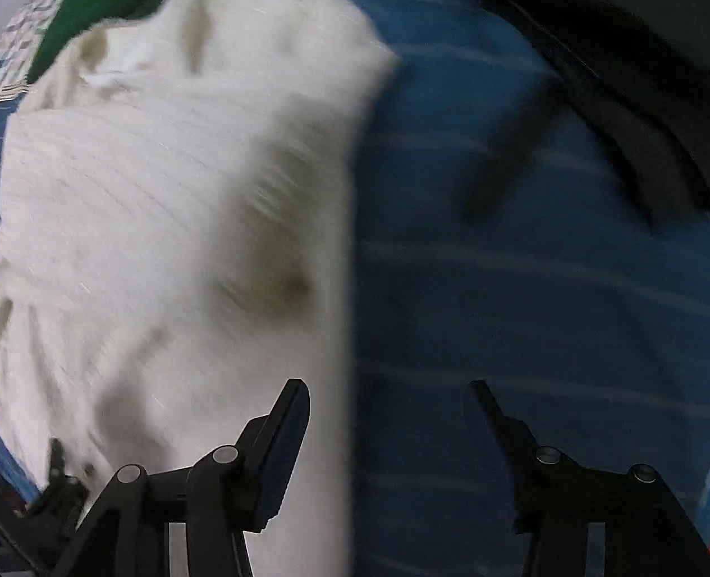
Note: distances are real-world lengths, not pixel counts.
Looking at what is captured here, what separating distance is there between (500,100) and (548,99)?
0.114ft

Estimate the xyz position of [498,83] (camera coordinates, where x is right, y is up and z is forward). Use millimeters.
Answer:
(92, 138, 190)

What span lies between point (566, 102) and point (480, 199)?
0.328ft

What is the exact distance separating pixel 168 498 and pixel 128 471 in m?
0.014

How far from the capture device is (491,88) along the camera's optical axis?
19.1cm

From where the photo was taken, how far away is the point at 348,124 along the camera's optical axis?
205mm

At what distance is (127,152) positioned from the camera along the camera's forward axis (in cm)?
21.5

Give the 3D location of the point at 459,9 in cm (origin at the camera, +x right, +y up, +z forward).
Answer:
(7.3, 21.4, 19.5)

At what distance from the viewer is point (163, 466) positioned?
0.603ft

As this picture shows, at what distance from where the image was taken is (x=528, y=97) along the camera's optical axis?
0.186 meters

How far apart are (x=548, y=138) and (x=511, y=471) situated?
201 mm

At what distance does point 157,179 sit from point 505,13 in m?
0.282

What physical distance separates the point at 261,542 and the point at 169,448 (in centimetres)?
8.2

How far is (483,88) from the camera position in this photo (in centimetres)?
19.2

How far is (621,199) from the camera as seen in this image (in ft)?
0.558

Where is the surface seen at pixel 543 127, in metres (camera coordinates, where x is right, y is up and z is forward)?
(0.118, 0.105, 0.184)

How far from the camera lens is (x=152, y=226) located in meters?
0.205

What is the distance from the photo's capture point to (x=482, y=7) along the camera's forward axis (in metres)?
0.191
